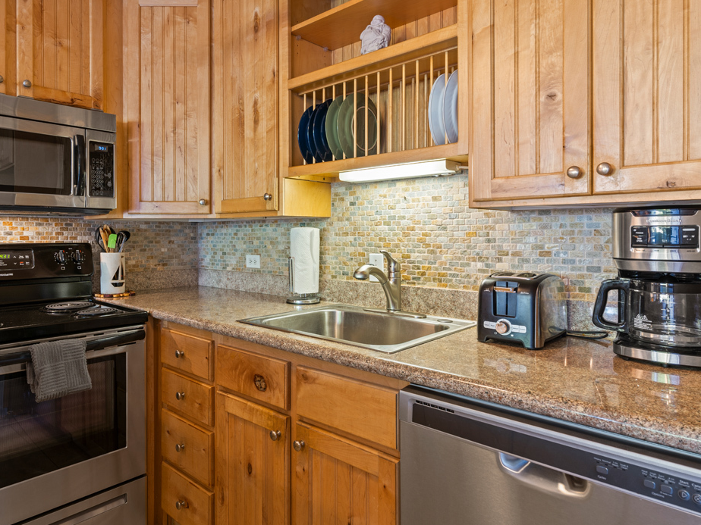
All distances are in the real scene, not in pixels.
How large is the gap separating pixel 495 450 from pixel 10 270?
6.80 feet

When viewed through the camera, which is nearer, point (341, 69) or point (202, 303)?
point (341, 69)

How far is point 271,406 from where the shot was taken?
152 cm

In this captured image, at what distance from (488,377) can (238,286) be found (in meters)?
1.76

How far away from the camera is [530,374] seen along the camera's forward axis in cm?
113

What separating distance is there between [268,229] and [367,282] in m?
0.69

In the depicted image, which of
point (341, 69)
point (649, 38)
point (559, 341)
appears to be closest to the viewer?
point (649, 38)

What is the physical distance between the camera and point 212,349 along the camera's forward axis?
171 cm

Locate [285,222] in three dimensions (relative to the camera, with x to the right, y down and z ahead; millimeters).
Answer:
(-329, -202, 2378)

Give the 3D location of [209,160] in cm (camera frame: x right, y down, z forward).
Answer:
(-69, -50, 226)

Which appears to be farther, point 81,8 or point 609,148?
point 81,8

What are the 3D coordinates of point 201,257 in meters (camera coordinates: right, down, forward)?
(-0.90, -0.03, 2.83)

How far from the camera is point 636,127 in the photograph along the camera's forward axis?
118 centimetres

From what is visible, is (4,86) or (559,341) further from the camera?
(4,86)

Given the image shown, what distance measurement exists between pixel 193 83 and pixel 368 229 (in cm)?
112

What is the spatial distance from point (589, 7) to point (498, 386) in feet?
3.08

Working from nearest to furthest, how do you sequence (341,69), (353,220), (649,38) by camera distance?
1. (649,38)
2. (341,69)
3. (353,220)

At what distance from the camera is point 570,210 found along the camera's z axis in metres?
1.56

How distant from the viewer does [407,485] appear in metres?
1.20

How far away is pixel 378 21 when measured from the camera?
5.79 ft

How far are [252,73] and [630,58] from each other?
143cm

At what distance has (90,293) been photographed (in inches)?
89.5

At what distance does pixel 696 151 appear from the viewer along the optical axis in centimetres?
111
